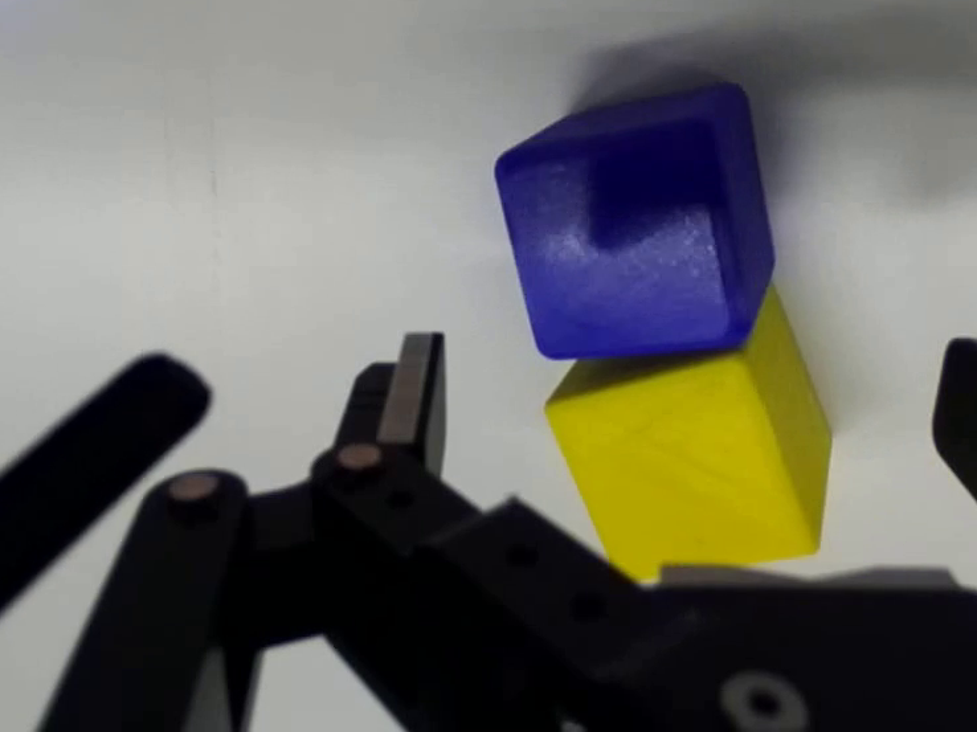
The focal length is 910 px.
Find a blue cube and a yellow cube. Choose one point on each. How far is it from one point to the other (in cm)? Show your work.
Blue cube: pixel (625, 241), depth ≈ 18.7 cm
Yellow cube: pixel (691, 469), depth ≈ 20.1 cm
Gap in the image plane ≈ 5.3 cm
Depth gap = 20.1 − 18.7 = 1.4 cm
Distance = √(gap in the image plane² + depth gap²) = √(5.3² + 1.4²) = 5.5 cm
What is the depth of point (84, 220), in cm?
31.8
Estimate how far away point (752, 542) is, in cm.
20.2
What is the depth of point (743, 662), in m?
0.073
